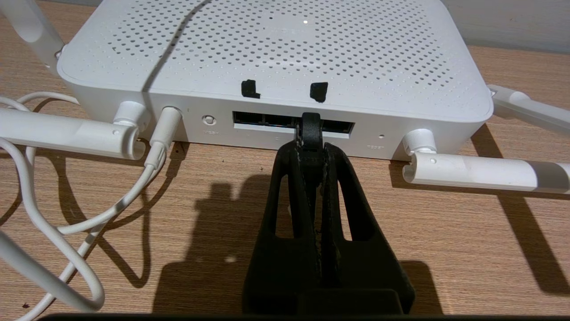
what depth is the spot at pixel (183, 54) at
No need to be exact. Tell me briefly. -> About 15 cm.
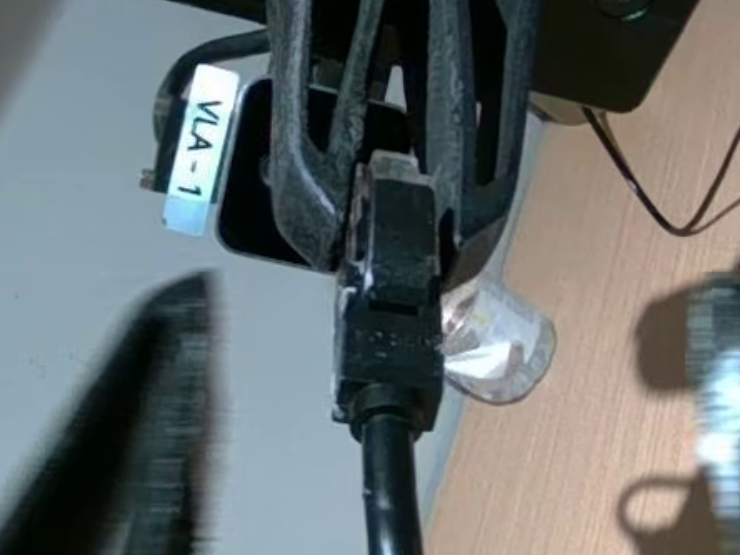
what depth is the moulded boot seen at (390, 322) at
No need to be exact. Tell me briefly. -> About 12 cm.
